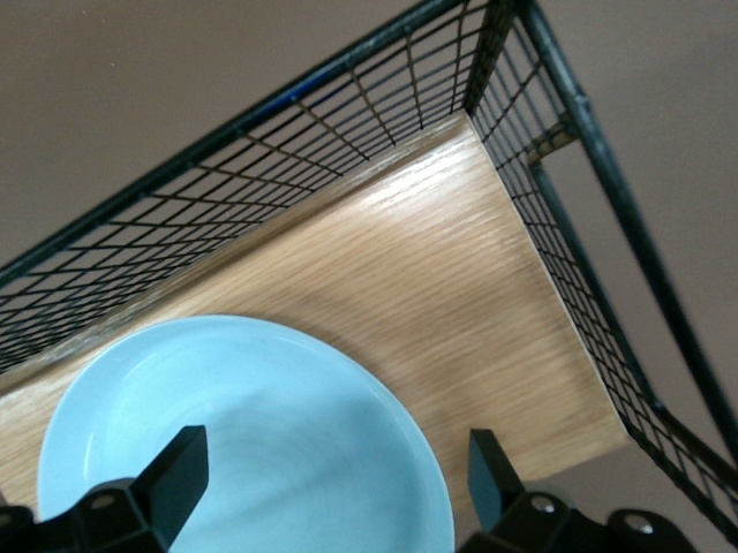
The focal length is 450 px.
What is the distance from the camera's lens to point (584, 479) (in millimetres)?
350

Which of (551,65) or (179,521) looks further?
(179,521)

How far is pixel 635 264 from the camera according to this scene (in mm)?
323

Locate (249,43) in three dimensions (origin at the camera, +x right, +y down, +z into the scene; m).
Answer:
(-0.093, -0.179, 0.337)

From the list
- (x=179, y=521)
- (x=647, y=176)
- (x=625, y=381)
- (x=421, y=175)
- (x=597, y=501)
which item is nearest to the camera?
(x=179, y=521)

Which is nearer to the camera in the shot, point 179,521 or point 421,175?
point 179,521

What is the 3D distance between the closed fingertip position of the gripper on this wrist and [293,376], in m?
0.039

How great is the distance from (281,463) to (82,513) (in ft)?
0.338

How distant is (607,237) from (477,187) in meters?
0.198

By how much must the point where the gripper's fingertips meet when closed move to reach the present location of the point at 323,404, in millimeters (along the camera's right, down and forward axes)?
(-10, -6, 26)

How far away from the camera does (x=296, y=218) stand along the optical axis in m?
0.187

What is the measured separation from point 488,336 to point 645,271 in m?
0.096

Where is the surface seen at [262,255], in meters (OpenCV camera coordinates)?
(-0.047, -0.010, 0.190)

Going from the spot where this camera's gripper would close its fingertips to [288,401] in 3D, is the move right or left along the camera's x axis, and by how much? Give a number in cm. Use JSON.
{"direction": "left", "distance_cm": 2.5}

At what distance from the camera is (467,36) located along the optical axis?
110mm

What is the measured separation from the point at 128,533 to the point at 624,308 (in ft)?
1.104

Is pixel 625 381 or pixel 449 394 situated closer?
pixel 625 381

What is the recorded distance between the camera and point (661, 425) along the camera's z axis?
14.7 cm

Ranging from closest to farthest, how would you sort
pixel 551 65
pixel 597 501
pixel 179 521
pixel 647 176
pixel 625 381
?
pixel 551 65 < pixel 179 521 < pixel 625 381 < pixel 647 176 < pixel 597 501

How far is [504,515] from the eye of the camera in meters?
0.102

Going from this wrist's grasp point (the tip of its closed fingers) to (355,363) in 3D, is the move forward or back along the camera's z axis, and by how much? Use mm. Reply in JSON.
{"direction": "forward", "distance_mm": 20}

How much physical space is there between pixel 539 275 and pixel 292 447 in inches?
5.01

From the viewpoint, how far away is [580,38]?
0.308 metres

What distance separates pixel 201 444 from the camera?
14.5 centimetres

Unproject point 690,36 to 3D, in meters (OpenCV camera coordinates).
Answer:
(0.215, -0.164, 0.299)

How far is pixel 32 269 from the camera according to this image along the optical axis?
10.6 cm

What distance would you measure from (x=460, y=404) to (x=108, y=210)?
148mm
